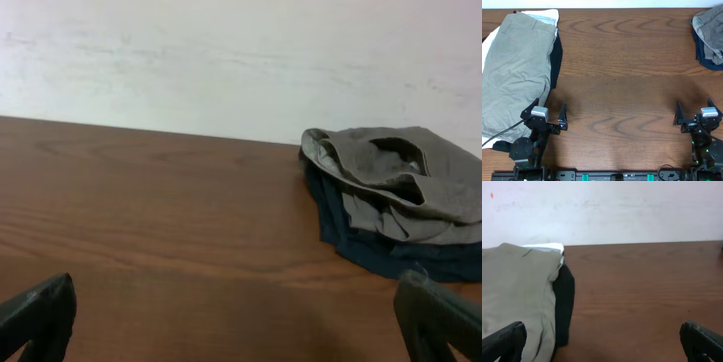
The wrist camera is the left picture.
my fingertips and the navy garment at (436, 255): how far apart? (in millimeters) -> I'd put it at 332 mm.
